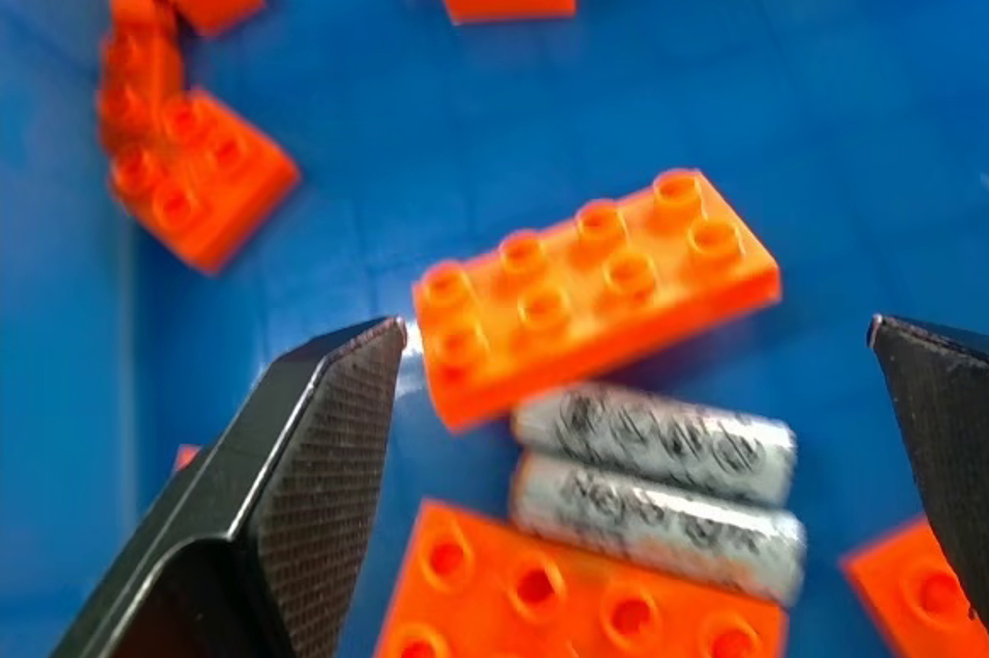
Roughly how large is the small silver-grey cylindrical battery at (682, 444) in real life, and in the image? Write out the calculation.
Actual span: about 4.9 cm
Endpoints: (516, 409), (792, 468)
Apparent span = sqrt((792 - 516)^2 + (468 - 409)^2) = 282 px
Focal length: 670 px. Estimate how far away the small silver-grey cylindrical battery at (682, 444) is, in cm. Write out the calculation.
Depth = focal length * actual span / apparent span = 670 * 4.9 / 282 = 11.6 cm
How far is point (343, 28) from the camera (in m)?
0.177
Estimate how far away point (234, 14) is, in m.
0.181
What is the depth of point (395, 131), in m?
0.164
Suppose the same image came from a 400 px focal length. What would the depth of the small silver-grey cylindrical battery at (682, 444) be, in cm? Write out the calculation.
Depth = focal length * actual span / apparent span = 400 * 4.9 / 282 = 7.0 cm
